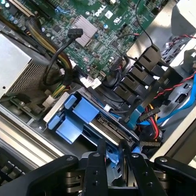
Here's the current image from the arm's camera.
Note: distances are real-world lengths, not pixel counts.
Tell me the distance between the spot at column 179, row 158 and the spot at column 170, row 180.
4.5 in
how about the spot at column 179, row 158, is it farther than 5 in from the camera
yes
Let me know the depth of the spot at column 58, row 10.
12.1 in
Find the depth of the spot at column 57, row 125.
8.0 in
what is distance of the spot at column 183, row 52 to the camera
10.0 in
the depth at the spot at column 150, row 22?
12.9 in
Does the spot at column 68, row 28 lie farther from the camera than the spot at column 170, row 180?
yes
